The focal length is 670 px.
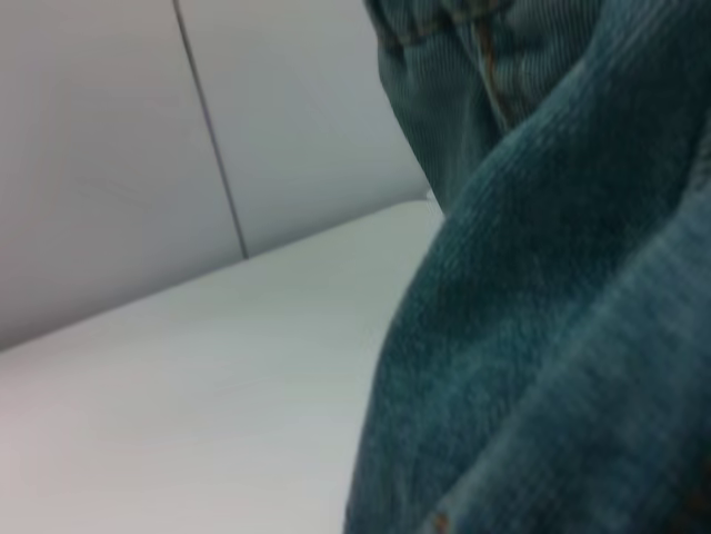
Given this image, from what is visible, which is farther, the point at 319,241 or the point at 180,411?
the point at 319,241

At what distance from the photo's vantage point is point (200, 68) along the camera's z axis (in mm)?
560

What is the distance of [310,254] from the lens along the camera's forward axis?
24.36 inches

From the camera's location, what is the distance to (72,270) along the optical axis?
1.832ft

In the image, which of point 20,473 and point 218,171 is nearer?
point 20,473

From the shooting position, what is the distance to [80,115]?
1.716 ft

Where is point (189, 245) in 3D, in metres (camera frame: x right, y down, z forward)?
(-0.155, -0.021, 0.603)

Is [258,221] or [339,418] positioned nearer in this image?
[339,418]

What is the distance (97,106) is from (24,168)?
72mm

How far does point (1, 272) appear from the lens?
53.1cm

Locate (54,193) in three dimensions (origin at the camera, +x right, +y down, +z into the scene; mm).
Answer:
(-241, -59, 531)

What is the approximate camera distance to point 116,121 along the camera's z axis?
1.765ft

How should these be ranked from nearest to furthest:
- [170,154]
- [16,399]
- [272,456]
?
[272,456], [16,399], [170,154]

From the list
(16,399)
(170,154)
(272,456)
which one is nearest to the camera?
(272,456)

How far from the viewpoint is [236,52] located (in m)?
0.570

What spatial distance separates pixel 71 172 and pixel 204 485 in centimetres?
31.1

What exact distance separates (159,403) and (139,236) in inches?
8.20

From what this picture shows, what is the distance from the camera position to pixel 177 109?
56.0 cm

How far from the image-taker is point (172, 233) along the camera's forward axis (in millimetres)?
592

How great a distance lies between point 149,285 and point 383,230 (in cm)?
21.9

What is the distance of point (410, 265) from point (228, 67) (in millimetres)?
227

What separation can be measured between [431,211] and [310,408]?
336 mm

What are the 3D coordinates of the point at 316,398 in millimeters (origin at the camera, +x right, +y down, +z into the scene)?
(-27, 74, 385)
